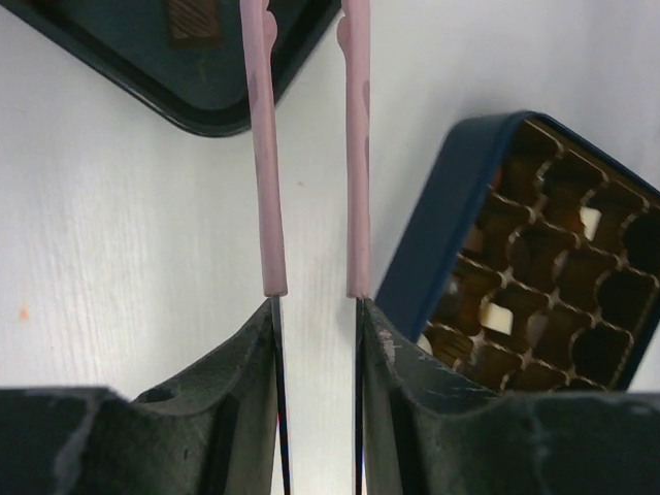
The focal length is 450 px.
**Question:** Report the depth difference of point (400,80) with respect to point (258,416).
1: 139.9cm
2: 19.3cm
3: 72.3cm
4: 37.3cm
**Answer:** 2: 19.3cm

**Question:** So which is further, point (298,436) or point (255,422)?
1: point (255,422)
2: point (298,436)
**Answer:** 2: point (298,436)

**Question:** I'd like to know the distance between point (258,416) and point (471,101).
1: 112.4cm
2: 43.5cm
3: 70.0cm
4: 27.1cm
**Answer:** 4: 27.1cm

**Question:** From the camera, how far is point (255,401)?
1: 16.4cm
2: 8.2cm
**Answer:** 2: 8.2cm

**Question:** Depth ordering question: point (471,101) in front of point (192,106) relative to the camera?
1: No
2: Yes
**Answer:** 1: No

**Question:** I need the actual distance from point (192,106) to point (255,422), not the on-screen one.
1: 9.6cm
2: 20.0cm
3: 13.8cm
**Answer:** 2: 20.0cm

